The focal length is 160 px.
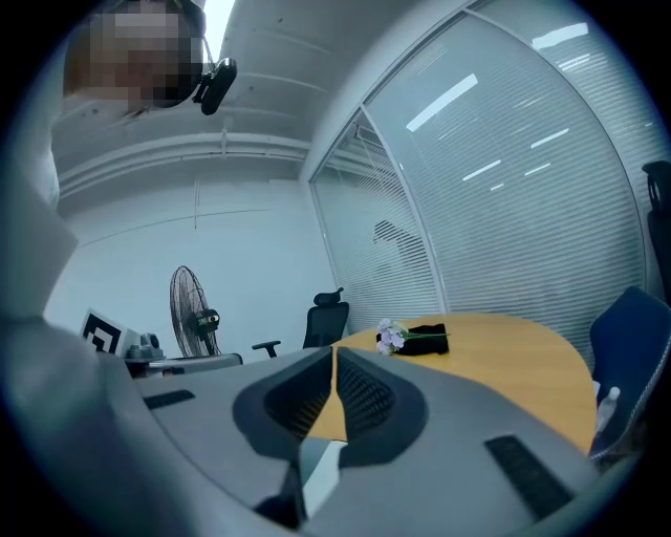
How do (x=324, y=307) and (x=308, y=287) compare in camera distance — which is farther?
(x=308, y=287)

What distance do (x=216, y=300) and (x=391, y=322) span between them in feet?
5.17

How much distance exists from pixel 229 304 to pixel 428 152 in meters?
1.99

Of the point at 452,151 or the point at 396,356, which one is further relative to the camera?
the point at 452,151

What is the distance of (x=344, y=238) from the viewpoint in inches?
59.20

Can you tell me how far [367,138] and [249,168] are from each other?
5.393 feet

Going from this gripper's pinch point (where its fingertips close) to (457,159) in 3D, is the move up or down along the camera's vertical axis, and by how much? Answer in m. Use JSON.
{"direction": "up", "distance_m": 0.591}

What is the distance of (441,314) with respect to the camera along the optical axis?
797mm

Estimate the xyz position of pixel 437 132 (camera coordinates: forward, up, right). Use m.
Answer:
(0.621, 0.733, 0.547)

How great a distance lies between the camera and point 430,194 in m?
0.77

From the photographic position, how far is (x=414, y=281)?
0.95 meters

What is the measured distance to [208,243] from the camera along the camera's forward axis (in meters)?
1.37

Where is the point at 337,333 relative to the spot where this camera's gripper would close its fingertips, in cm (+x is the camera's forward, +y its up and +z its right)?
(108.4, -48.0, -0.1)

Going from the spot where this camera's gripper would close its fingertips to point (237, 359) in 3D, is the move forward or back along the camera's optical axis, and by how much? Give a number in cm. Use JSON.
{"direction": "forward", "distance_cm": 3.6}

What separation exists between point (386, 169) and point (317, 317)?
1.35 meters

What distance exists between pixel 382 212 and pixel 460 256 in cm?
60.2

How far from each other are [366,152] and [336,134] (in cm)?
47.5

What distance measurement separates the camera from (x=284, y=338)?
4.892 ft

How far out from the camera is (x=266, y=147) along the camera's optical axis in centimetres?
149.9

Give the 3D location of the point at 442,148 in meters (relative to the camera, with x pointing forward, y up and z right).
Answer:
(0.633, 0.630, 0.562)

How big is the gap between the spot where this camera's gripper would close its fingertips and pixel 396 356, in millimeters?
567

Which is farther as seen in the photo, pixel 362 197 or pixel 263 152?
pixel 263 152

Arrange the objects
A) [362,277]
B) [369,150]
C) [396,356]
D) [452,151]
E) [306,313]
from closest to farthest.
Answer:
[396,356], [452,151], [369,150], [362,277], [306,313]

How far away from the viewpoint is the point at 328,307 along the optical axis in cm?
138.8

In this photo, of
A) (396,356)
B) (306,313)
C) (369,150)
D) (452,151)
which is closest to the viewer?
(396,356)

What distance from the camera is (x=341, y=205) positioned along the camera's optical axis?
146.0 cm

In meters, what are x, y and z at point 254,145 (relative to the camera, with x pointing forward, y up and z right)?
(1.412, 1.379, -0.959)
